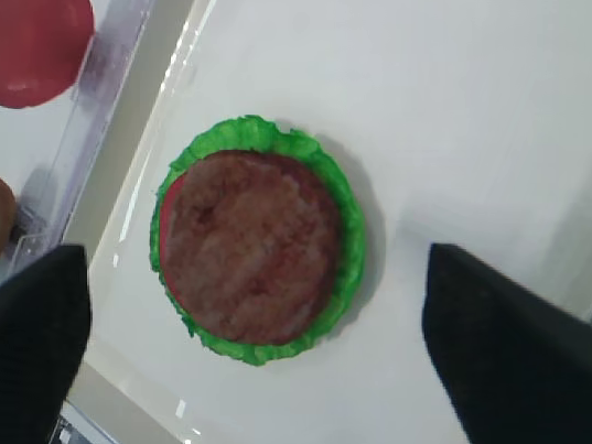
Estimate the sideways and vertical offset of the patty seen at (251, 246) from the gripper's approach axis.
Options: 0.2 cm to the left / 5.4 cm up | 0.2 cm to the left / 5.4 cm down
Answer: 0.2 cm to the left / 5.4 cm down
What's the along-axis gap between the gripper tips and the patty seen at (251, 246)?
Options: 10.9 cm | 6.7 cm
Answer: 10.9 cm
